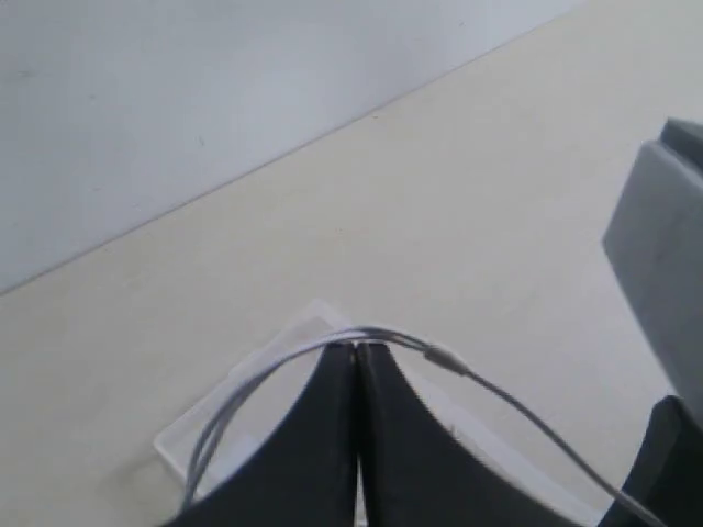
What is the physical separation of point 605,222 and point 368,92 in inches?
8.02

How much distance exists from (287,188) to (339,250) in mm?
72

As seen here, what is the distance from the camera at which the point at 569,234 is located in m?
0.36

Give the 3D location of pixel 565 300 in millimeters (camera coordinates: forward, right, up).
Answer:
(329, 131, -37)

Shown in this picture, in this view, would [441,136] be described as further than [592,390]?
Yes

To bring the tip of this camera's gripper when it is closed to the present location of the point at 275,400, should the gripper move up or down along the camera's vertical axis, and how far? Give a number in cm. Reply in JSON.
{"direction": "down", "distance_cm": 5.2}

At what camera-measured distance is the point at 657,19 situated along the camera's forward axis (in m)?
0.57

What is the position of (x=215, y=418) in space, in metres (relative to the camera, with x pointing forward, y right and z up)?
(0.270, -0.066, -0.089)

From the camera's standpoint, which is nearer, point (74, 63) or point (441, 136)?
point (74, 63)

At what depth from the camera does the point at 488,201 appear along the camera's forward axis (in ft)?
1.27

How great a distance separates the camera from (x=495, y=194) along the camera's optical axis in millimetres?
391

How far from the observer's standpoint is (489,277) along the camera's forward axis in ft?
1.11

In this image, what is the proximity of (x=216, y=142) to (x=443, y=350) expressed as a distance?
0.20 meters

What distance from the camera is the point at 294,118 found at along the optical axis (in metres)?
0.40

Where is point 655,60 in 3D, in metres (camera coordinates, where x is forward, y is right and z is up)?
(0.516, 0.289, 0.168)

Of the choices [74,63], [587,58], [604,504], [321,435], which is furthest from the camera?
[587,58]

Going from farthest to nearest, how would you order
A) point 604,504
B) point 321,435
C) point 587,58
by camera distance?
point 587,58
point 604,504
point 321,435

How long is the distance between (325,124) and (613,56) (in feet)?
0.97

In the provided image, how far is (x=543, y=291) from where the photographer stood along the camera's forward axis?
0.33 m

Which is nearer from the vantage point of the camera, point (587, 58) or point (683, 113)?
point (683, 113)

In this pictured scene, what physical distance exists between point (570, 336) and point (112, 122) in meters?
0.29

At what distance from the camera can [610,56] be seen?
1.706 feet

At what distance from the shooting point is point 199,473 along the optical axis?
0.827 feet

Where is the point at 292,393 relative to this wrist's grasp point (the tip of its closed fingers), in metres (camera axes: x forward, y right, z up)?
(0.165, -0.031, -0.049)

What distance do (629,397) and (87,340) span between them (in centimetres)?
29.6

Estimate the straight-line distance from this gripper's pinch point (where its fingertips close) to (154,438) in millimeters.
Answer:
190

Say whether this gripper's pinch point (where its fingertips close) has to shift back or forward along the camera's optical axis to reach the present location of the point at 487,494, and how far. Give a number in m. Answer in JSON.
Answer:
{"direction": "back", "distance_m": 0.056}
